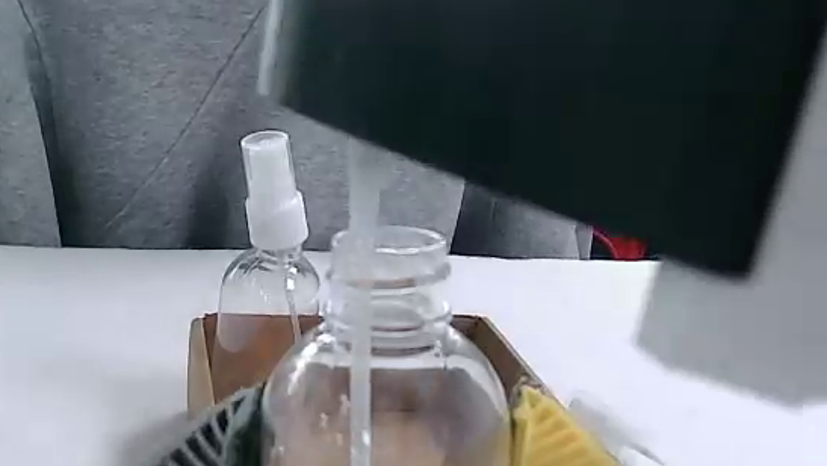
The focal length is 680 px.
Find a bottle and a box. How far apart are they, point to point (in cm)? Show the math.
Bottle: at (439, 406), depth ≈ 10.7 cm
Box: at (210, 389), depth ≈ 27.0 cm
Gap across the image ≈ 7.3 cm
Depth gap = 27.0 - 10.7 = 16.3 cm
Total distance = √(gap across the image² + depth gap²) = √(7.3² + 16.3²) = 17.9 cm
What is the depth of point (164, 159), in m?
0.489
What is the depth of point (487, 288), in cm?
50.4
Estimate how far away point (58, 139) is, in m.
0.487
